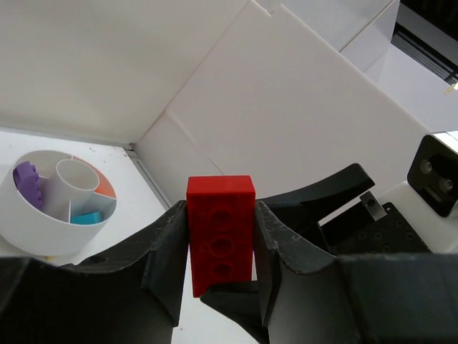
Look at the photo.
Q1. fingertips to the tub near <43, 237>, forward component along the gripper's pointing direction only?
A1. Looks like 9 cm.

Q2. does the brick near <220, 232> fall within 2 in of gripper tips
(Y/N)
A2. Y

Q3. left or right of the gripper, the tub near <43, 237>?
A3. Left, that's it.

